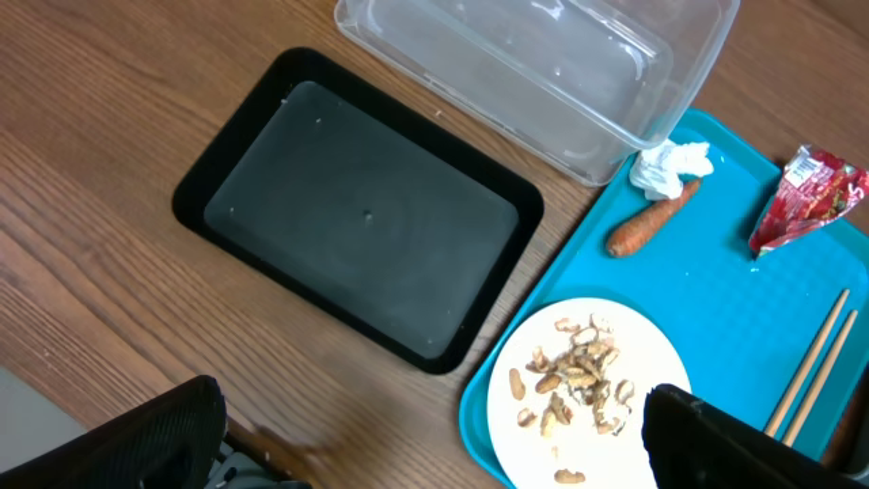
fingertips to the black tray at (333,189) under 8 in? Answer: no
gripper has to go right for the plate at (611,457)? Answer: yes
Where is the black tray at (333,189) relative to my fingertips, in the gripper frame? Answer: left: 3.6 in, down: 2.3 in, forward: 12.2 in
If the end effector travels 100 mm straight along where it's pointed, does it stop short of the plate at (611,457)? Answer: yes
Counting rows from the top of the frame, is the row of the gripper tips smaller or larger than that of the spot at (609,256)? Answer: larger
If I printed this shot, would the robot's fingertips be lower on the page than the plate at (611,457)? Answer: no
